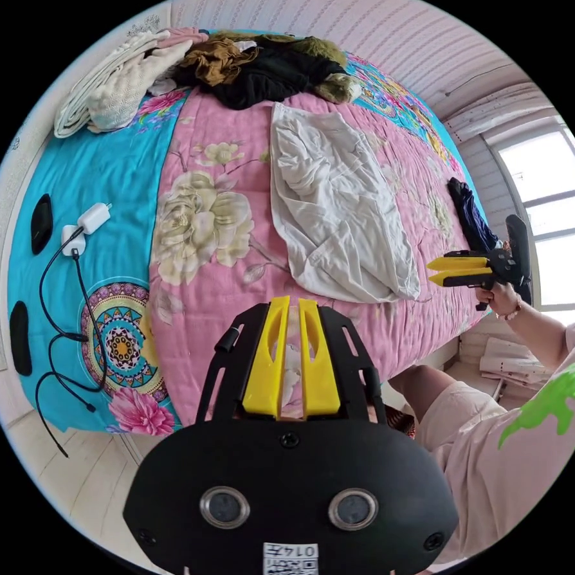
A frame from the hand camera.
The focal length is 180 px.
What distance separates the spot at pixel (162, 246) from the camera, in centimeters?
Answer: 18.1 centimeters
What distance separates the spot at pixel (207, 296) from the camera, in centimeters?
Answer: 18.7 centimeters
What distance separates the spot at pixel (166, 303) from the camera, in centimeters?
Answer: 17.1 centimeters
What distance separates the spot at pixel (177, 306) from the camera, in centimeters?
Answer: 17.5 centimeters
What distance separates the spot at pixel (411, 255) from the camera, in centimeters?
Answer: 30.8 centimeters
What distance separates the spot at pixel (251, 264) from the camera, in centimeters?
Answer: 20.9 centimeters
